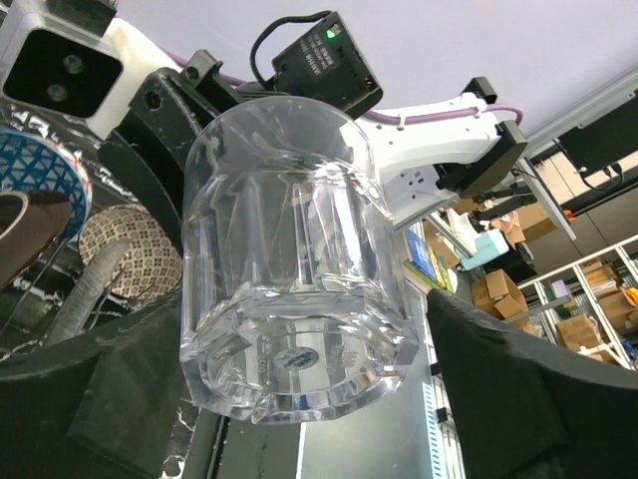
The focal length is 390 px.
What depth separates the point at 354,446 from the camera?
0.635 metres

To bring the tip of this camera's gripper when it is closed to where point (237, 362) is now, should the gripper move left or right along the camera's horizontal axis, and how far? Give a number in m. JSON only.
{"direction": "left", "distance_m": 0.020}

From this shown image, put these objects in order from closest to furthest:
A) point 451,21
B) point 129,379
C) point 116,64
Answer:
point 129,379
point 116,64
point 451,21

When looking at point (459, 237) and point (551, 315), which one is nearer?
point (459, 237)

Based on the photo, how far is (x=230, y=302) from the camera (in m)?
0.092

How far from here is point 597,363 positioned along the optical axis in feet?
0.253

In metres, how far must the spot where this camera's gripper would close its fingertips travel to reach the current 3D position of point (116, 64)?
0.151

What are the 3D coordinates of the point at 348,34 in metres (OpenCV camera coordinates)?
(0.018, -0.131, 0.243)

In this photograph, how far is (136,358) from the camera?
0.097 meters

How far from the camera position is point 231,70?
752mm

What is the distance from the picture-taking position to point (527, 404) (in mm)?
81

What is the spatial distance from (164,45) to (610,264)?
181.68 inches

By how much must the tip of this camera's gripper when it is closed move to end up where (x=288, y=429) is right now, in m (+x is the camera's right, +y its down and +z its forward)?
(-0.044, 0.248, 0.406)

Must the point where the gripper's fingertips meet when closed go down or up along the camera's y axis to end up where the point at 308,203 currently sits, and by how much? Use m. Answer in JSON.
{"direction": "up", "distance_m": 0.030}

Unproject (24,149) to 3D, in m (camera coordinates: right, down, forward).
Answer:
(-0.285, -0.091, 0.370)

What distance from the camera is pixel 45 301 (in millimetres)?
416

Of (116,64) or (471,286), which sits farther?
(471,286)

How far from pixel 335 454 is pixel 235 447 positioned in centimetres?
18.6

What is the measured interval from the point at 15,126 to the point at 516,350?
0.615 m

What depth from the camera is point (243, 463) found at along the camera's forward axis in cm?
48.3

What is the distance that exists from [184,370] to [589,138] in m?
1.052

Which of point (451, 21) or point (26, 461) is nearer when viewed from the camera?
point (26, 461)

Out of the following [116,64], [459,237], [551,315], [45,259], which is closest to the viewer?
[116,64]

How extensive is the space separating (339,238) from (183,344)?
0.048 meters

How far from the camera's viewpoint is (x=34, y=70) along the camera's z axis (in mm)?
173

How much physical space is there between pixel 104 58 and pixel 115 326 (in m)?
0.148

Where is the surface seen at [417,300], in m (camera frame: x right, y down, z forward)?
(0.264, 0.158, 1.062)
